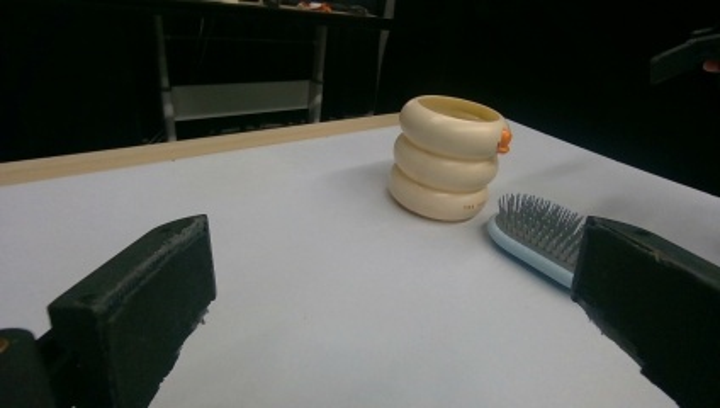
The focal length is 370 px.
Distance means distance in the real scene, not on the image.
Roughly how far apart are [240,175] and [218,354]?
0.703 ft

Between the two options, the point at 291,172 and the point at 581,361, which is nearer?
the point at 581,361

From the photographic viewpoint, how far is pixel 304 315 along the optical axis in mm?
239

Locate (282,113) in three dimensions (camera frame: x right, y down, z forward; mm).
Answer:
(-419, -492, 1992)

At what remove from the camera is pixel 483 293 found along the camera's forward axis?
0.281 metres

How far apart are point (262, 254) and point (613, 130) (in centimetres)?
127.2

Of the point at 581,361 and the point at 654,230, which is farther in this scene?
the point at 654,230

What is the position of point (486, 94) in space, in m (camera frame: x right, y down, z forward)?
(0.525, -0.456, 1.526)

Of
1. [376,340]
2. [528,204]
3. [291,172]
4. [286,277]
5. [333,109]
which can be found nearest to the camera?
[376,340]

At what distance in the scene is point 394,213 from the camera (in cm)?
36.2

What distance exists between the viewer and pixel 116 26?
44.54 inches

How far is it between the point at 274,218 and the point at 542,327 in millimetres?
228

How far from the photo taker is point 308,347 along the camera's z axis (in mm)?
219

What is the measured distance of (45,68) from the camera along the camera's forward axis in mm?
1091

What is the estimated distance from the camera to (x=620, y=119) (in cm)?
114.0

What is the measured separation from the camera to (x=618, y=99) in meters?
1.137

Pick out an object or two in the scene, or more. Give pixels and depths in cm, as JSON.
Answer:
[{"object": "cup", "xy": [445, 157], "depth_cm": 32.4}]
